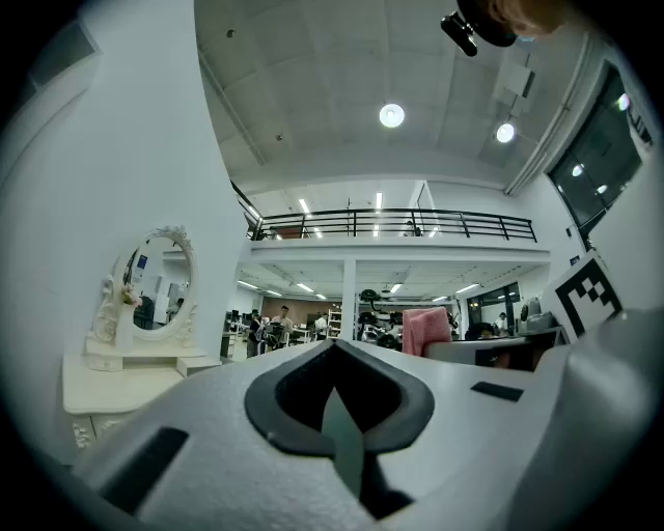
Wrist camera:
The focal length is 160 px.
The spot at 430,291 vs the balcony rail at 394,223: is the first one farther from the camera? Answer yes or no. Yes
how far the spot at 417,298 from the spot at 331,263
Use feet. The segment joining the spot at 417,298 and the spot at 331,263 has a length of 10.9 feet.
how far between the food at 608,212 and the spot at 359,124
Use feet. I'd need a view that shows the food, and this one doesn't.
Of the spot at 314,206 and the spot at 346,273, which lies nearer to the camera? Comparing the spot at 314,206 with the spot at 346,273, the nearer to the camera is the spot at 346,273.
